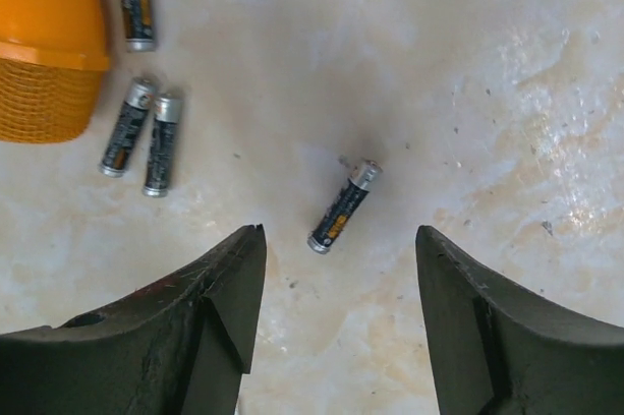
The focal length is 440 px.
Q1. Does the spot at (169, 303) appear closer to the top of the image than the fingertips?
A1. No.

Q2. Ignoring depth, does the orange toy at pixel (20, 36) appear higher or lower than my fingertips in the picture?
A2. The orange toy at pixel (20, 36) is higher in the picture.

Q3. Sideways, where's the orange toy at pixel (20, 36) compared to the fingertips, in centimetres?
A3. Just about 9.6 centimetres to the left.

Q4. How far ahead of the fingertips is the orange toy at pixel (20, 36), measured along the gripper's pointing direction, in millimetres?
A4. About 38 millimetres along the axis.

